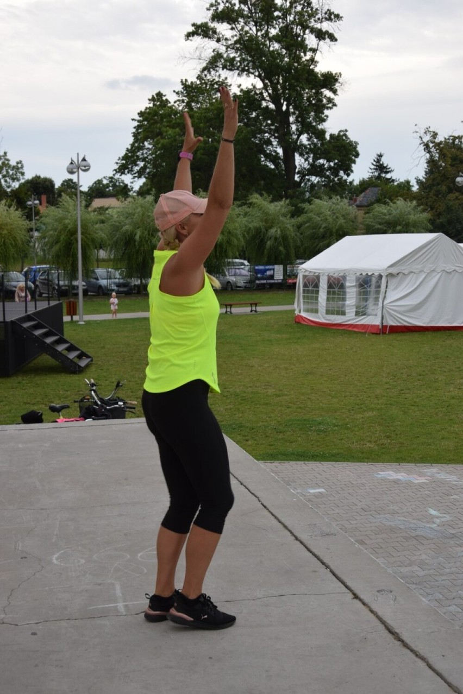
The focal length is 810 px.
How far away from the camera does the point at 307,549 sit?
4.19 meters

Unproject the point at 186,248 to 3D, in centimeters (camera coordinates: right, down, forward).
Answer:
(-17, -37, 306)

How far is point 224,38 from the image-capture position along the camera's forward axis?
58219 mm

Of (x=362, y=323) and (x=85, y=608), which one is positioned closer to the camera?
(x=85, y=608)

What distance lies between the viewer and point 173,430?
3279mm

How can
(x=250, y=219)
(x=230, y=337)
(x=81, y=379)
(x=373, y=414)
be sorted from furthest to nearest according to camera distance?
1. (x=250, y=219)
2. (x=230, y=337)
3. (x=81, y=379)
4. (x=373, y=414)

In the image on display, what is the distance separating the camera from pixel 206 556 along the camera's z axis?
11.0 feet

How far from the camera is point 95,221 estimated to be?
137 feet

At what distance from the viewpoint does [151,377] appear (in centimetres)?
334

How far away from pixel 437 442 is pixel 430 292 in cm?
1566

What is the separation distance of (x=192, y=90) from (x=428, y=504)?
59.4 meters

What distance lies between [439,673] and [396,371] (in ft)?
44.7

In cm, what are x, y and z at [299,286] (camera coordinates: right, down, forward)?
(229, -202, 2709)

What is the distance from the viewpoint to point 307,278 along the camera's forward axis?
26.8m

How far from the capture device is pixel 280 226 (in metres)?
47.7

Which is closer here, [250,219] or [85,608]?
[85,608]

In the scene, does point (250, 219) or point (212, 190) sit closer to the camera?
point (212, 190)

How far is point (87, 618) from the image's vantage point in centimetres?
339

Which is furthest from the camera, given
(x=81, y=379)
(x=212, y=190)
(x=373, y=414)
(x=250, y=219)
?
(x=250, y=219)

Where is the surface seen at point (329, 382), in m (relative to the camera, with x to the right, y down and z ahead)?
(1.80, 0.64, 14.84)

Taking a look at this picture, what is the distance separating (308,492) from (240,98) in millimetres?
55391

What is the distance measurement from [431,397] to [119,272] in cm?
2975

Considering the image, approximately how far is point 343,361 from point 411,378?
2.66 m
